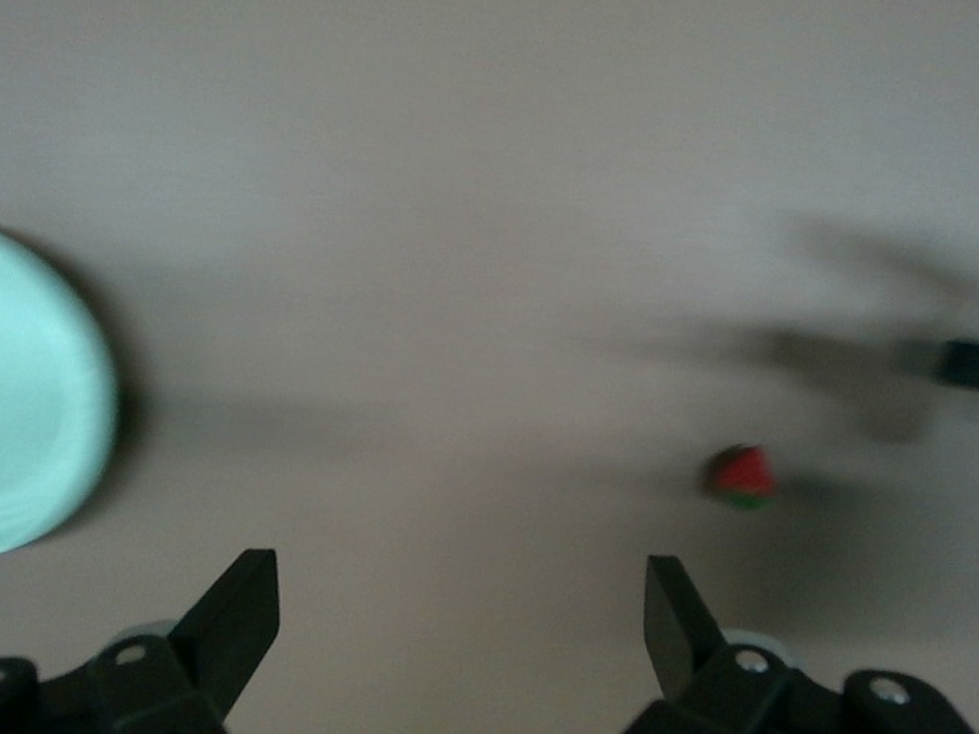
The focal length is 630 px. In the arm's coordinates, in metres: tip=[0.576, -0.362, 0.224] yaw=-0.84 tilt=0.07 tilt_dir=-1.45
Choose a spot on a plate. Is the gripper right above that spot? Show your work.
Plate: pixel (47, 367)
Where the gripper would land: (465, 412)
Gap right in the picture ≈ -0.240 m
Gap up in the picture ≈ 0.035 m
Picture right, in the arm's axes = (cos(yaw), sin(yaw)) = (cos(-0.84), sin(-0.84)) = (0.667, -0.745)
Picture up, in the arm's axes = (-sin(yaw), cos(yaw)) = (0.745, 0.667)
Move = gap right × picture right + gap up × picture up = -0.240 × (0.667, -0.745) + 0.035 × (0.745, 0.667) = (-0.134, 0.202) m
Target = tip + move = (0.576, -0.362) + (-0.134, 0.202) = (0.442, -0.160) m
Length of the move = √((-0.134)² + 0.202²) = 0.242 m
Lined up (within 0.02 m)? 0.242 ≥ 0.02, so no
